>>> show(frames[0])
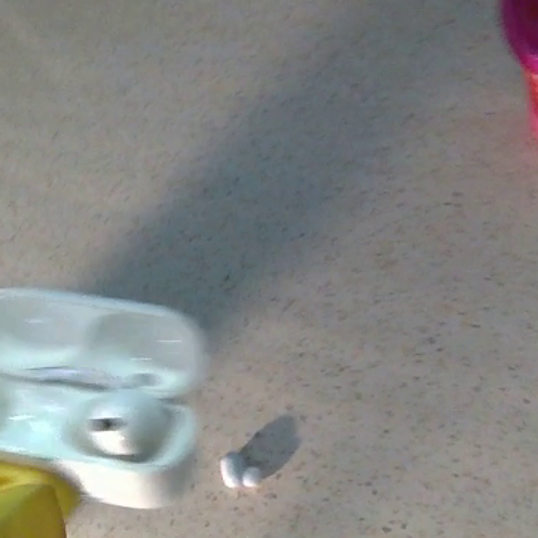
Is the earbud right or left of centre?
left

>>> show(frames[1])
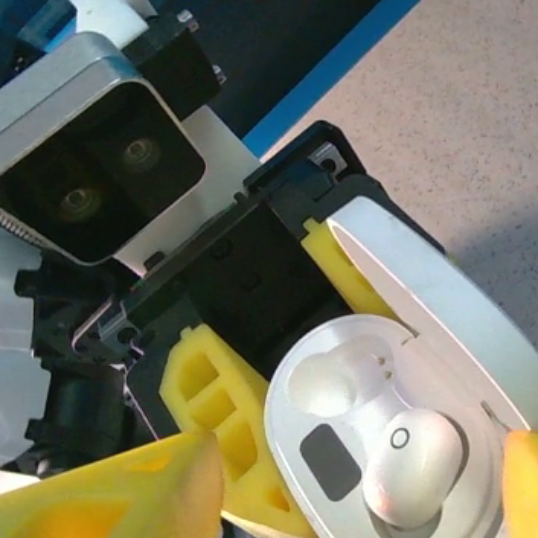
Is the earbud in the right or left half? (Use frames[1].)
right

